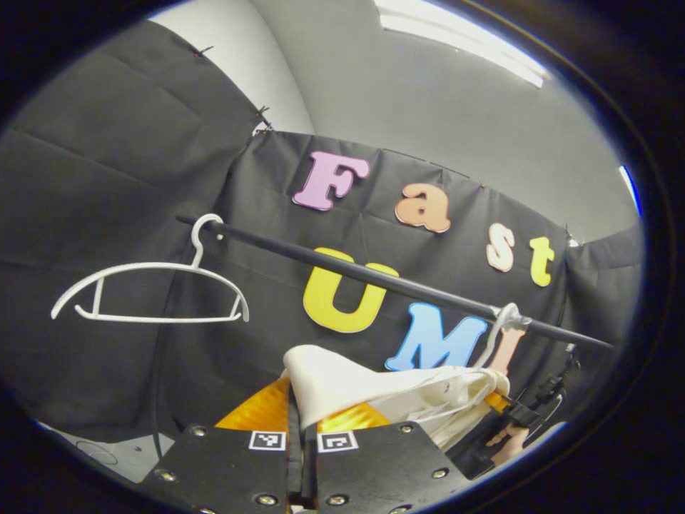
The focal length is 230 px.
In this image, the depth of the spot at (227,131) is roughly 839 mm.
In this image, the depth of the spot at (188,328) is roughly 761 mm.
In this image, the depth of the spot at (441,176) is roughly 946 mm.
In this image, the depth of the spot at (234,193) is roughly 898 mm.
